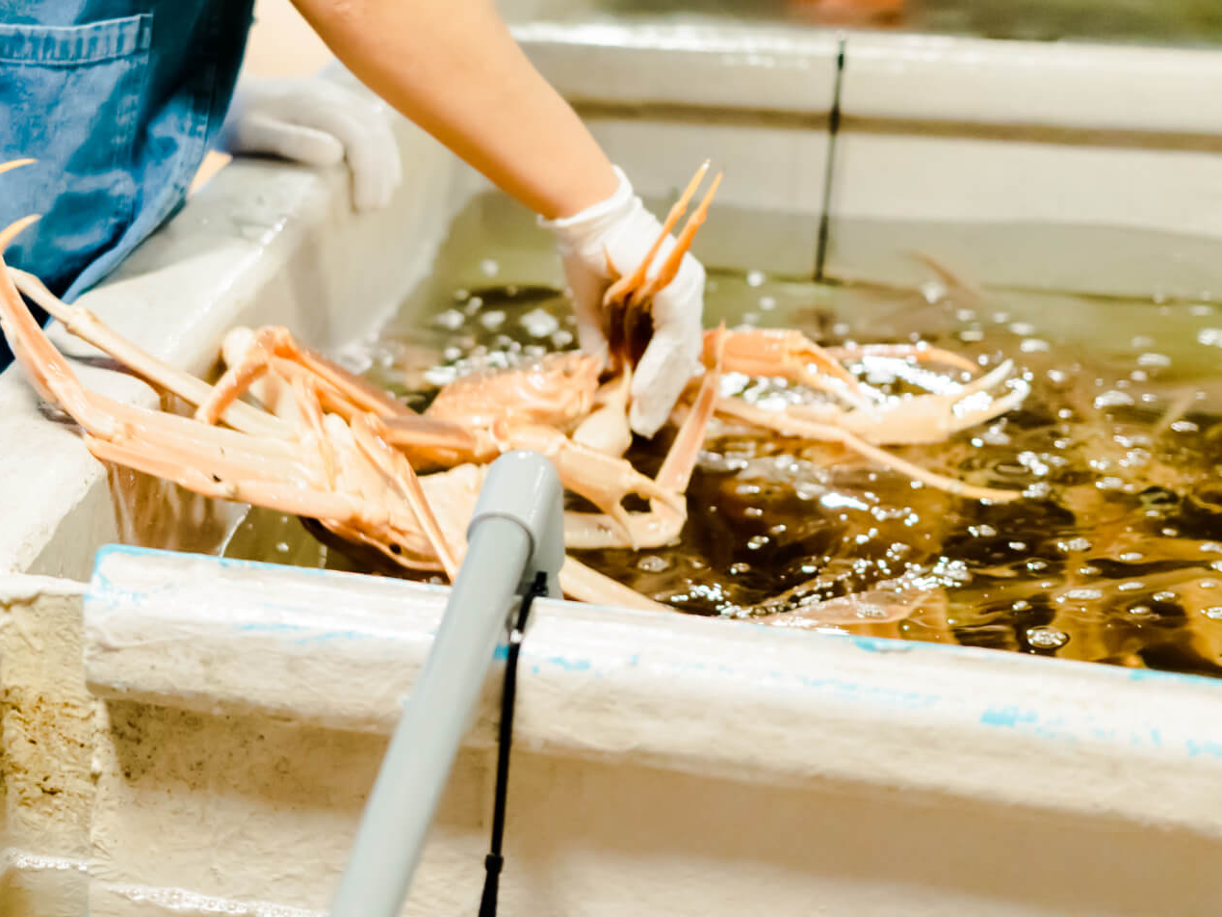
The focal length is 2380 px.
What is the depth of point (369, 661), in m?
1.12
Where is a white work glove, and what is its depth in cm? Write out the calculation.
Pixel: (672, 305)
Opposite edges: (596, 204), (672, 413)
Size in the image = sqrt((672 - 596)^2 + (413 - 204)^2) = 222 px
True size ≈ 14.9 cm
Distance from the camera = focal length * true size / size in the image = 2380 * 14.9 / 222 = 159.7 cm
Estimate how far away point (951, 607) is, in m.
1.39
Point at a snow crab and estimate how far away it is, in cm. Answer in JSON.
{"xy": [476, 420], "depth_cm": 150.6}
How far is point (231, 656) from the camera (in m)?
1.14
